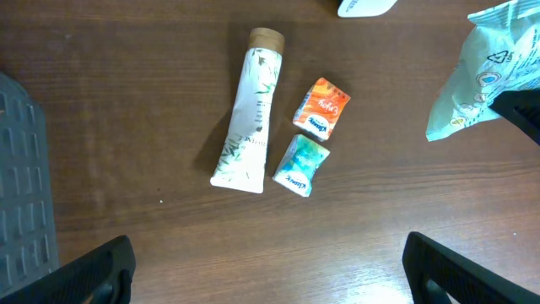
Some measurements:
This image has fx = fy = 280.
[INFO] the packet at (305, 157) axial distance ahead of gripper: 25 centimeters
[INFO] the grey bin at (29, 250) axial distance ahead of gripper: 12 centimeters
[INFO] L/R of the packet at (305, 157) w.r.t. gripper: right
[INFO] the grey bin vertical displacement from gripper boresight, wrist camera: down by 13 centimeters
